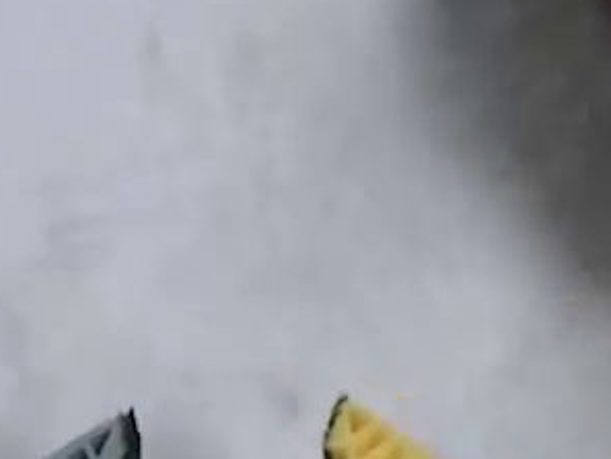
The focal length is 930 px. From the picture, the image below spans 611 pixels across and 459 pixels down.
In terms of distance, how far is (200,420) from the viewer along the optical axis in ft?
0.634

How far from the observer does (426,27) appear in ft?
0.735

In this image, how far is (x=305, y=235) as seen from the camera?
0.207 meters

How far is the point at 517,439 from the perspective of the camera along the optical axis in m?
0.186

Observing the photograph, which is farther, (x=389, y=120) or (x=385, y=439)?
(x=389, y=120)

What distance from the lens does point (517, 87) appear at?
0.215 metres

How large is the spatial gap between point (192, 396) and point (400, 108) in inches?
3.17

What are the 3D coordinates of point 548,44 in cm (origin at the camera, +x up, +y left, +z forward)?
(4.1, -5.4, 21.9)

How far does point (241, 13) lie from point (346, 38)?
28mm

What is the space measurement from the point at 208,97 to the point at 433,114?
5.3 centimetres

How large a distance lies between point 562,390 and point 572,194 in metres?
0.042

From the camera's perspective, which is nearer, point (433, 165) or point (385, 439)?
point (385, 439)

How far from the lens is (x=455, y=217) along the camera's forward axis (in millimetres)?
205

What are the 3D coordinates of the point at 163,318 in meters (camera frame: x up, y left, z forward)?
(-0.020, 0.032, 0.204)

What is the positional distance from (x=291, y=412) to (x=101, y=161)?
3.07 inches

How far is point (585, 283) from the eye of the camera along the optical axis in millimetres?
196

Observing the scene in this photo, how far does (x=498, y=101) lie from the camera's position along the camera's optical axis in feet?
0.702

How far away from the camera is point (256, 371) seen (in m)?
0.196

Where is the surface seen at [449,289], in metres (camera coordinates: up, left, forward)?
(-0.013, -0.030, 0.198)

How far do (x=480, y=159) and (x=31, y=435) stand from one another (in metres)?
0.116

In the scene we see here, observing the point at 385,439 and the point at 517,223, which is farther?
the point at 517,223
